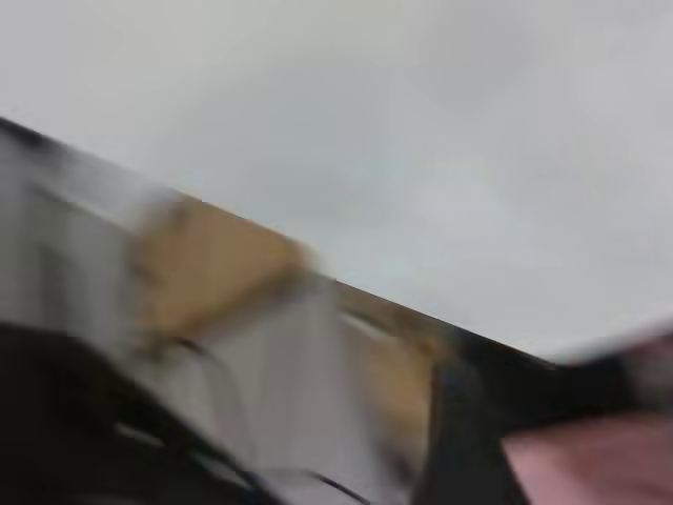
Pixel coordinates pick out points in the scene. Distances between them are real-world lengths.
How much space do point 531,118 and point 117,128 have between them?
214 mm

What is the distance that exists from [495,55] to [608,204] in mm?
197

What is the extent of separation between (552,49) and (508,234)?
0.616 feet

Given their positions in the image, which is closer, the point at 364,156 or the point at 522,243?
the point at 364,156

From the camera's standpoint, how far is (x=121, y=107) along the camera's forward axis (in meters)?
0.303

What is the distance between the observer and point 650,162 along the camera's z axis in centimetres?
40.8

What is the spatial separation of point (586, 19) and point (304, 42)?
0.125m

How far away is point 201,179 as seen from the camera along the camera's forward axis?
36.1 centimetres

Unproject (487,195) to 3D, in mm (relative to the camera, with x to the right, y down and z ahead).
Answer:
(93, -42, 417)

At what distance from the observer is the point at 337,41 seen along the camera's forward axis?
0.919 feet

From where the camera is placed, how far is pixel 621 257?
538mm

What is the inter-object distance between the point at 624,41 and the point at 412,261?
23.0cm

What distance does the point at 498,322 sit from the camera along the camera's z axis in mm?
639

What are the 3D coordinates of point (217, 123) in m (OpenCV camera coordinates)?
(-0.063, -0.068, 0.319)

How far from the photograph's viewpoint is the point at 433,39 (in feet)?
0.937

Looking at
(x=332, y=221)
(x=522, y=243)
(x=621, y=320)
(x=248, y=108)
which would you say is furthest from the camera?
(x=621, y=320)

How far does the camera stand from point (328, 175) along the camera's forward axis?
1.221 feet

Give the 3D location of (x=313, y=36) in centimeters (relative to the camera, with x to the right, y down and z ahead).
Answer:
(-1.3, -9.5, 27.6)

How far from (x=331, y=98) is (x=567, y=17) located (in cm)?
11.1

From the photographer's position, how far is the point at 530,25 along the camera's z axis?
286 mm

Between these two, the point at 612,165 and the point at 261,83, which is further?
the point at 612,165

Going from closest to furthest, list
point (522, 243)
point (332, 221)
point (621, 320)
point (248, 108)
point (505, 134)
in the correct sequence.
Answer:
point (248, 108)
point (505, 134)
point (332, 221)
point (522, 243)
point (621, 320)

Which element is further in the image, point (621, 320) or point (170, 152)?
point (621, 320)
